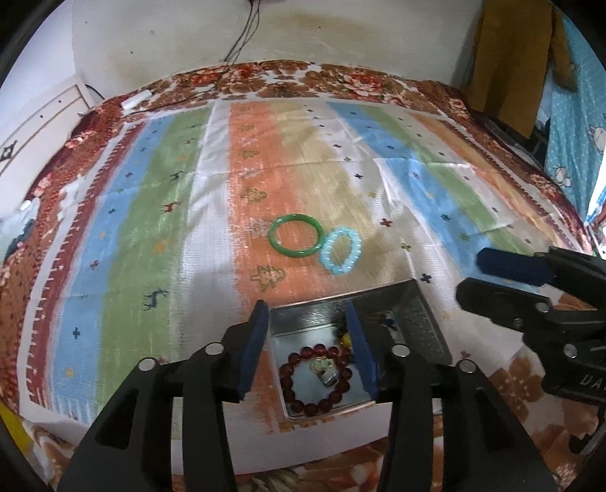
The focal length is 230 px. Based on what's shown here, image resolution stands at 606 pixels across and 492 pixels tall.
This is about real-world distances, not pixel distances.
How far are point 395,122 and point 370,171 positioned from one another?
0.391m

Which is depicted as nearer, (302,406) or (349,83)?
(302,406)

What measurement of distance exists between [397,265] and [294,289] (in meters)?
0.138

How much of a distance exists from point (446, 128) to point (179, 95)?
1.075m

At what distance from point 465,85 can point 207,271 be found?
1.644m

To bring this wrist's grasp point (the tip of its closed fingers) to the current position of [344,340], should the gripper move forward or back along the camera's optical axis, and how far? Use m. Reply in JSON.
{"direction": "forward", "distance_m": 0.087}

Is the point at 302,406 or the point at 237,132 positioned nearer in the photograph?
the point at 302,406

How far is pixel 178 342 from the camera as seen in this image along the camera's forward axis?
0.665ft

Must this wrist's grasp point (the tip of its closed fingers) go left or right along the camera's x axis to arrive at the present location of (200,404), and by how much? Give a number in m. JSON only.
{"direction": "left", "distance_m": 0.029}

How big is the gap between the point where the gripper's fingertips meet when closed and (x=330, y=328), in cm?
11.4

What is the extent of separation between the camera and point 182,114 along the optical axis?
0.565m

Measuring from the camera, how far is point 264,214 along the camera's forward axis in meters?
0.333

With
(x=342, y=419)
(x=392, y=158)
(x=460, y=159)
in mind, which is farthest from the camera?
(x=460, y=159)

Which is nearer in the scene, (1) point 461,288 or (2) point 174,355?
(1) point 461,288

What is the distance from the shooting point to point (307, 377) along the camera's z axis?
199 mm

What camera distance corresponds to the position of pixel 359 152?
1.530ft

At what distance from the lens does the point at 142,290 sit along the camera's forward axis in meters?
0.230

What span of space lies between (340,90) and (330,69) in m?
0.170

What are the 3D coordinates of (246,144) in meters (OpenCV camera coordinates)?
(-0.131, -0.230, 0.458)

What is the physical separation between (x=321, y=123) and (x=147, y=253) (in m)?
0.508

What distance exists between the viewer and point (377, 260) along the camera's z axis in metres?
0.295

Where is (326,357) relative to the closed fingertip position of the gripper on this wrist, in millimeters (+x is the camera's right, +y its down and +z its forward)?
(20, 71, 81)

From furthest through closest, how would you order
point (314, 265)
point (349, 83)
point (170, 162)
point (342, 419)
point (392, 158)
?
point (349, 83), point (392, 158), point (170, 162), point (314, 265), point (342, 419)

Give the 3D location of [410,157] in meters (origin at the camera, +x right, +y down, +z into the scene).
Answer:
(0.247, -0.220, 0.485)

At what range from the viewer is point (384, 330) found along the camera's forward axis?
0.297 ft

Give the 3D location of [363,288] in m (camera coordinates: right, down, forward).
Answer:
(0.067, 0.045, 0.267)

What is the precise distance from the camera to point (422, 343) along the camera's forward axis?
0.186 m
